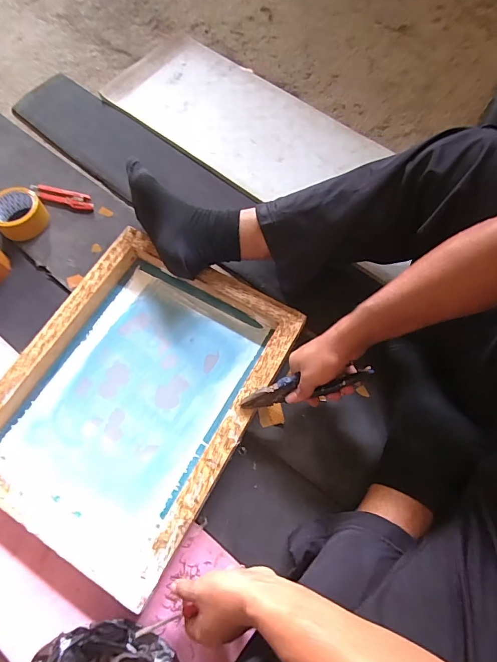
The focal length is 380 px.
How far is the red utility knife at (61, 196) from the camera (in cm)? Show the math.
Edges: (30, 189), (93, 204)
Physical span across the line of sight ≈ 13.4 cm
Span in the image = √((93 − 30)² + (204 − 189)²) = 65 px
Depth = focal length × physical span ÷ span in the image = 380 × 13.4 ÷ 65 = 78.3 cm
